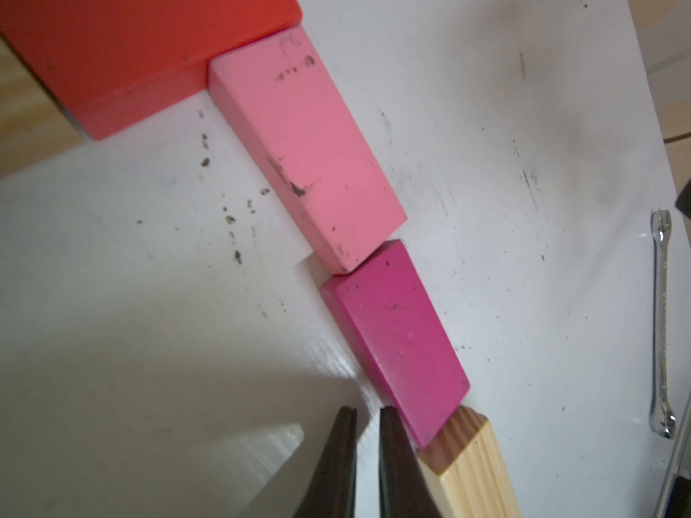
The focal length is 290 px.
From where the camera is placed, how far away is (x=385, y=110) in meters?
0.106

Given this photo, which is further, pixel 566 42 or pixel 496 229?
pixel 566 42

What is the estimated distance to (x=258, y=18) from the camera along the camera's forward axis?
0.254 ft

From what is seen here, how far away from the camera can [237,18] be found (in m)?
0.075

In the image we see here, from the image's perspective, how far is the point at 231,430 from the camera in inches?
3.27

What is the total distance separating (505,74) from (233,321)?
16.1 cm

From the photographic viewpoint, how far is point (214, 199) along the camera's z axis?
0.083 meters

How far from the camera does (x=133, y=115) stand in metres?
0.073

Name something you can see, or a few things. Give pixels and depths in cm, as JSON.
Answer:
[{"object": "pink block", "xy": [310, 147], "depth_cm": 8.3}, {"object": "wood block", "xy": [468, 466], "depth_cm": 10.3}, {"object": "magenta block", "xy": [397, 341], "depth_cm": 9.3}]

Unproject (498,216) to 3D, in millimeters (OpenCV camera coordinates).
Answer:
(73, -19, 132)

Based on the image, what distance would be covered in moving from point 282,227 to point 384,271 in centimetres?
3.4

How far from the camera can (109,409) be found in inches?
2.86

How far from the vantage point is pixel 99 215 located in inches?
2.86

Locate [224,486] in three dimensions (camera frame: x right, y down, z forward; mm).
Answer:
(-32, 58, 82)

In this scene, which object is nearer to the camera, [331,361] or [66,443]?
[66,443]

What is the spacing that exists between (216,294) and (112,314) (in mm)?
22

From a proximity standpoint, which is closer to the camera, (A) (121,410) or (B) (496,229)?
(A) (121,410)

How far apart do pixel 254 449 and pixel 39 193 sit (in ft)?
0.255
